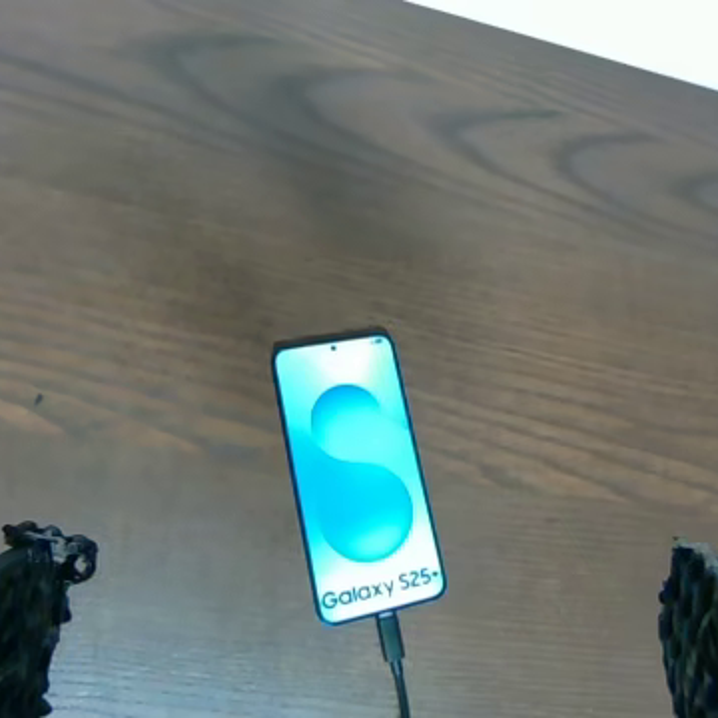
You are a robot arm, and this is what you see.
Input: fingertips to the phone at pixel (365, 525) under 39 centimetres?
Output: Yep
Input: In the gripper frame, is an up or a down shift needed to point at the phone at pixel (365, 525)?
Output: Down
